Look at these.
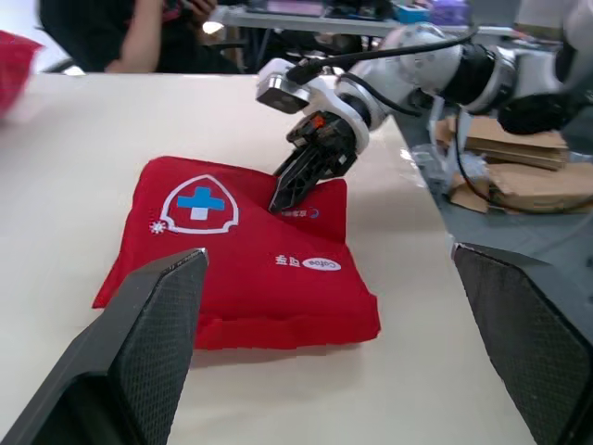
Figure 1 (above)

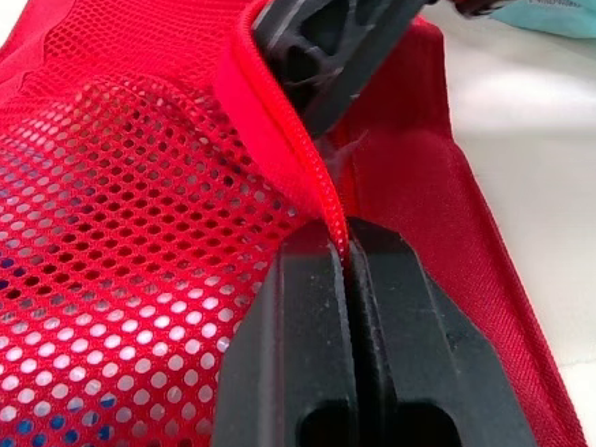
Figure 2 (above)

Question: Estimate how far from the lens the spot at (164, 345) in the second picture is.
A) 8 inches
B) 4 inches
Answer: B) 4 inches

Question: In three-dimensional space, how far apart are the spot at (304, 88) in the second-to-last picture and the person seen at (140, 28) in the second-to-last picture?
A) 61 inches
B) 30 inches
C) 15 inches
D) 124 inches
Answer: B) 30 inches

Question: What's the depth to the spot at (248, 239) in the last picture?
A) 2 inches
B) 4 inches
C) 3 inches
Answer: B) 4 inches

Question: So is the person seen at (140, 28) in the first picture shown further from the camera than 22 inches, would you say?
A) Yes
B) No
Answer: A) Yes

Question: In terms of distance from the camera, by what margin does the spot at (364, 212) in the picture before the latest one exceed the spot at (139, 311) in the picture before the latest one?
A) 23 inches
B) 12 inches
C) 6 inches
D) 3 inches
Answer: B) 12 inches

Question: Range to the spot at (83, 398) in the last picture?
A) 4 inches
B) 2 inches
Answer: A) 4 inches

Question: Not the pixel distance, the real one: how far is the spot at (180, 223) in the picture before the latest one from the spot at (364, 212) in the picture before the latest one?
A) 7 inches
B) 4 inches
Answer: A) 7 inches

